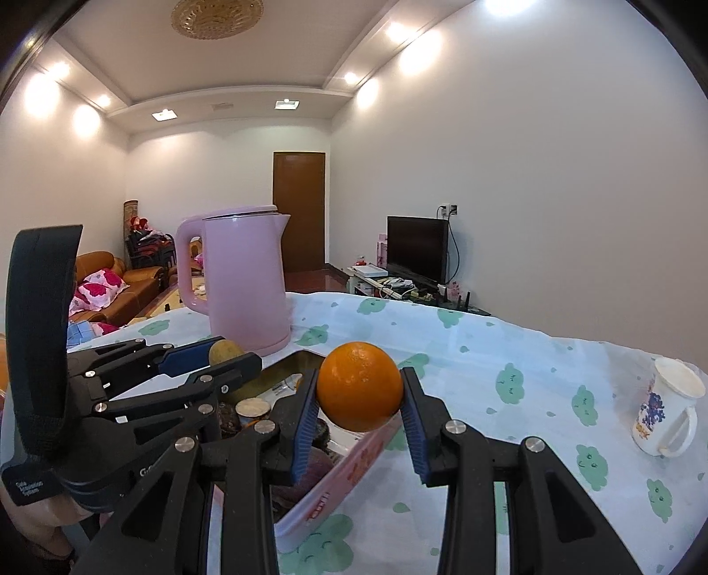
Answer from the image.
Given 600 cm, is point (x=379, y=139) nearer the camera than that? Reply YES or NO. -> YES
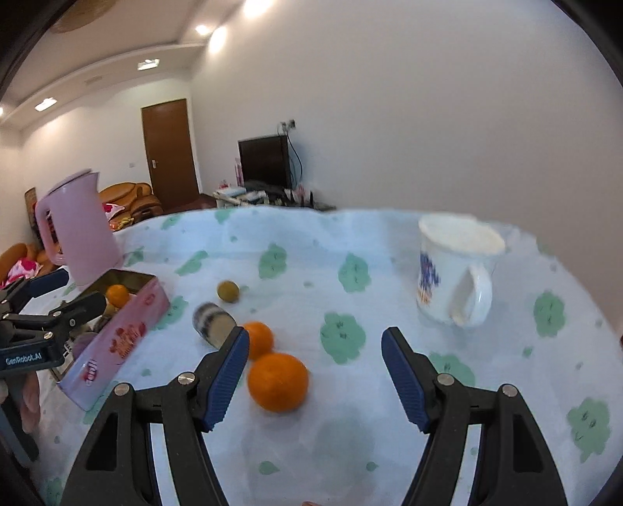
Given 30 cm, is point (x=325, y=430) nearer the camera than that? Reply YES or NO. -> YES
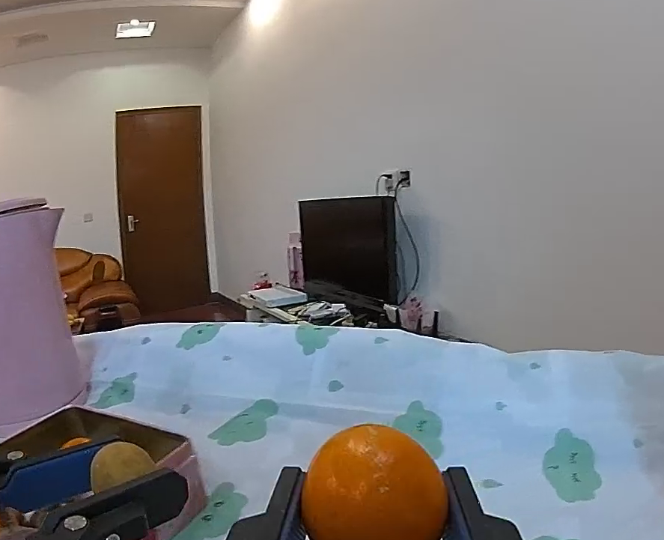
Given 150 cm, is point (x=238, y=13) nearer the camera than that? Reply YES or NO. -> NO
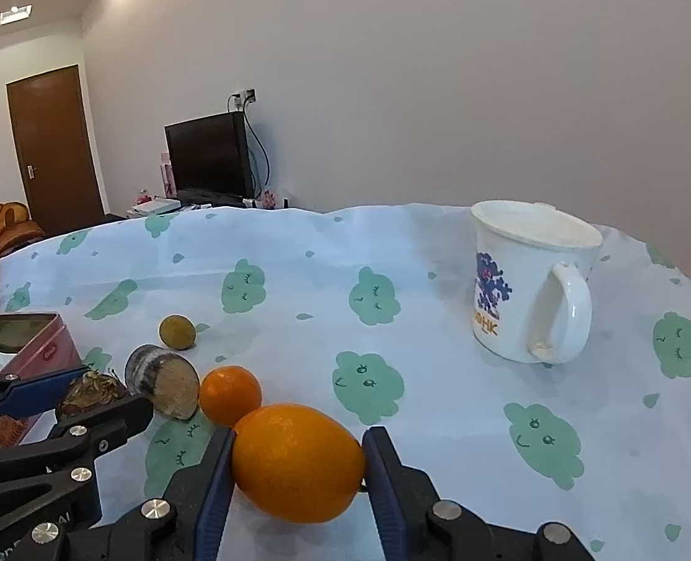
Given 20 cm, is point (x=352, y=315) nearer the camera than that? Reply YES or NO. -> NO
